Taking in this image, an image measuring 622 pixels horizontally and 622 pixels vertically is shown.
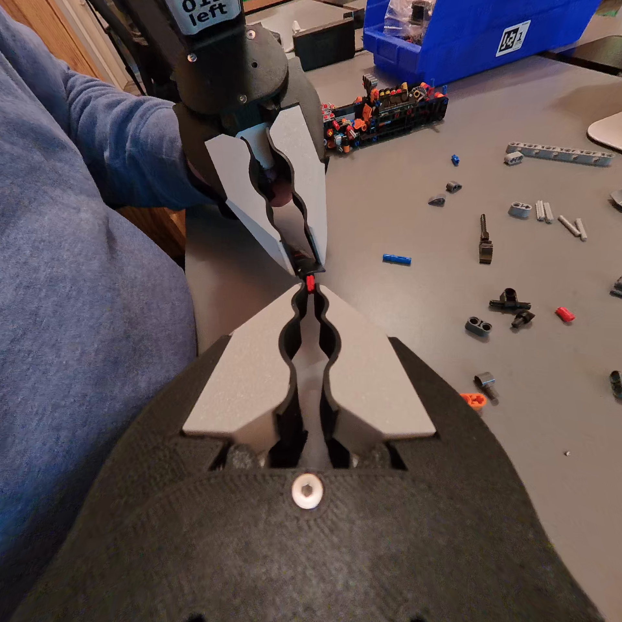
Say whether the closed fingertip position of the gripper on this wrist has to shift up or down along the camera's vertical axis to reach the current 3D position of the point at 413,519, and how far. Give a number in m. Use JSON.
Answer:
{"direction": "down", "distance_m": 0.051}

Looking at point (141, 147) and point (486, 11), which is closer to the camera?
point (141, 147)

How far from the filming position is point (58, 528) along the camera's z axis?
12.0 centimetres

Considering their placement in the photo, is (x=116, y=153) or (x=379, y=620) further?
(x=116, y=153)

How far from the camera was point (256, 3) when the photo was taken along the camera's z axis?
1.237 m

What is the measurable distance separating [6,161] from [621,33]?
78.7cm

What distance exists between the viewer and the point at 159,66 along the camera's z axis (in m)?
1.491

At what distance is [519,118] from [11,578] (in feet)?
1.826

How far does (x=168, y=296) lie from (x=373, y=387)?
197mm

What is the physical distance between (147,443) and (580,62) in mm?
666

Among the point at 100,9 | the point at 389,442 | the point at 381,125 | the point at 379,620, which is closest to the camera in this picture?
the point at 379,620

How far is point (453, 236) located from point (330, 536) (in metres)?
0.249

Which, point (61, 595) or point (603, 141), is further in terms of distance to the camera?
point (603, 141)

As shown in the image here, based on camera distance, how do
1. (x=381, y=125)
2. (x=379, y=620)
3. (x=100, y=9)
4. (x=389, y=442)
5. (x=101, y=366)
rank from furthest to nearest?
1. (x=100, y=9)
2. (x=381, y=125)
3. (x=101, y=366)
4. (x=389, y=442)
5. (x=379, y=620)

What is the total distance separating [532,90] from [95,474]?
600 mm

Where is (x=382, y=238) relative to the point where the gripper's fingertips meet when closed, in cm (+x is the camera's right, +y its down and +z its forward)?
(6.8, -5.4, 9.5)

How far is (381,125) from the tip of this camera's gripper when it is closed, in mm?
313

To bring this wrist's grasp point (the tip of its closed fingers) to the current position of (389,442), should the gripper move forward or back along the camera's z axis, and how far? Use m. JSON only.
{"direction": "back", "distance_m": 0.090}

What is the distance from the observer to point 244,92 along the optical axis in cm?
16.5

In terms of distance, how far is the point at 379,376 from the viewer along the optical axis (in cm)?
7.9

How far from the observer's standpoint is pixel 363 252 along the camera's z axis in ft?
0.792

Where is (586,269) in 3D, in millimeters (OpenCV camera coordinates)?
(203, -31, 193)

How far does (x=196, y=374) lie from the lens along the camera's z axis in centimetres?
7.9

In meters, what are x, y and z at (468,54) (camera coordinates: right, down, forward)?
(0.231, -0.376, 0.382)

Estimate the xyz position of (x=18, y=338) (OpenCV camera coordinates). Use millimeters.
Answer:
(-131, 12, 116)

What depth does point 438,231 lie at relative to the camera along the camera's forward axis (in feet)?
0.787

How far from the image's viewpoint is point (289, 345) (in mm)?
101
